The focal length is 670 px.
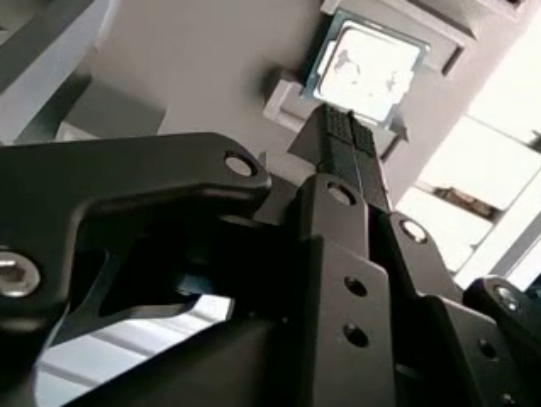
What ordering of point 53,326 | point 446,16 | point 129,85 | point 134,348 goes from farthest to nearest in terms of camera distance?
point 134,348, point 129,85, point 446,16, point 53,326

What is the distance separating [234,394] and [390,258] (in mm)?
52

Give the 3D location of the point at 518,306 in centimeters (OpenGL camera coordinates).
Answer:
(4.5, -1.9, -12.0)

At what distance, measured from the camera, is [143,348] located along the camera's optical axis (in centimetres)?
36.8

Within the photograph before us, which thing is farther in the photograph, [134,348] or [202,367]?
[134,348]

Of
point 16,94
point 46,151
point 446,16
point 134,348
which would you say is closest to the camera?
point 46,151

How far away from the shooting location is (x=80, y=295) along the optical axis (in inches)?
3.78

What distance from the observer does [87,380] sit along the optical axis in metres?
0.38

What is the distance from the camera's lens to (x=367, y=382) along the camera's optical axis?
78 mm

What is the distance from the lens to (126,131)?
10.16 inches

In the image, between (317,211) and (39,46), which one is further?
(39,46)

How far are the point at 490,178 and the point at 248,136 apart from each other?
4.33 inches

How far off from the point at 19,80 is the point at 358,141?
0.09 m

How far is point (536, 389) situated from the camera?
107mm

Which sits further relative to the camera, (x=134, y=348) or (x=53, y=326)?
(x=134, y=348)

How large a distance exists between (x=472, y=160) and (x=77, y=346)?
23.1 cm

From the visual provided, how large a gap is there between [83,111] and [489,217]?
0.611 ft

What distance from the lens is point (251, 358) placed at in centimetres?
8.3

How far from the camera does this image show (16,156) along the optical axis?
9.0 centimetres

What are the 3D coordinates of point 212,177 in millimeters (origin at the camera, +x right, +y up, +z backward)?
(-9, 4, -109)

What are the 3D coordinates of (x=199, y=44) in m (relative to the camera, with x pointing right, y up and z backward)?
(-0.028, 0.062, -0.265)

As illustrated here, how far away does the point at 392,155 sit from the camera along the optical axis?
27.2 centimetres

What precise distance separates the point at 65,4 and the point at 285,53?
8.7cm
